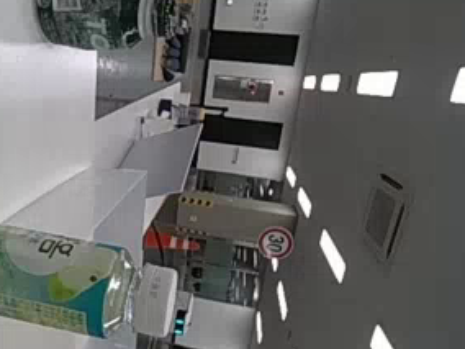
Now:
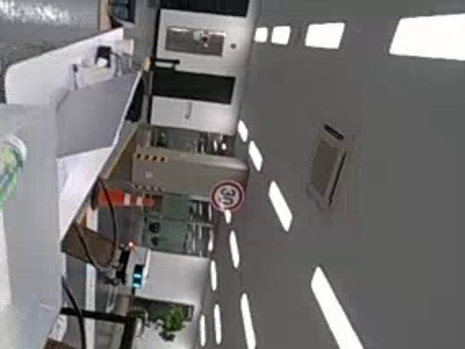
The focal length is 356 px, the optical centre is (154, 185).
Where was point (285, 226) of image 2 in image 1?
[338, 277]
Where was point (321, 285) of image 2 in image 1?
[382, 346]
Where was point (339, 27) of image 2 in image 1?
[393, 75]
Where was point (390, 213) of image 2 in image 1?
[460, 270]
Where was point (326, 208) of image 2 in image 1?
[384, 260]
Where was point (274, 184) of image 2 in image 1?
[325, 232]
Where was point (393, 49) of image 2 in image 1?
[455, 98]
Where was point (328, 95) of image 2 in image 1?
[383, 143]
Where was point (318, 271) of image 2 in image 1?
[378, 329]
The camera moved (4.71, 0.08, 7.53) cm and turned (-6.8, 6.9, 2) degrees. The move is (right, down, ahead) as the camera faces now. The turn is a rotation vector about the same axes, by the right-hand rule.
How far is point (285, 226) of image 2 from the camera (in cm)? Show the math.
Match in image 1: (338, 277)
Lens distortion: small
Corrected for the turn = (338, 277) rotated by (6.8, -6.9, -2) degrees = (285, 224)
Disparity in y = 224 - 226 = -2 px, too small to triangulate
Depth ~ 516.4 cm
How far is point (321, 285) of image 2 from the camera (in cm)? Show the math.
Match in image 1: (382, 346)
Lens distortion: small
Corrected for the turn = (382, 346) rotated by (6.8, -6.9, -2) degrees = (322, 283)
Disparity in y = 283 - 285 = -2 px, too small to triangulate
Depth ~ 378.0 cm
